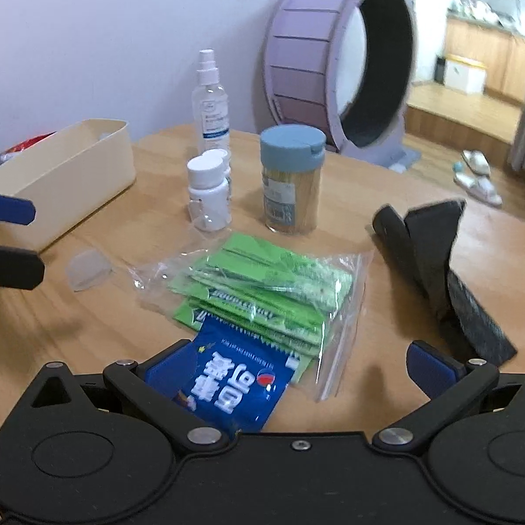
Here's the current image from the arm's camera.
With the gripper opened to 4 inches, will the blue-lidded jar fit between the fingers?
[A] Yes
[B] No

A

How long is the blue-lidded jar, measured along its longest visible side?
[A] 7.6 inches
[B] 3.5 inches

B

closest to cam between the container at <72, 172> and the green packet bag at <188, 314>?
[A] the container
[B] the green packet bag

B

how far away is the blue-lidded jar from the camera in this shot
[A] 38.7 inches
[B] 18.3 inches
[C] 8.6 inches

C

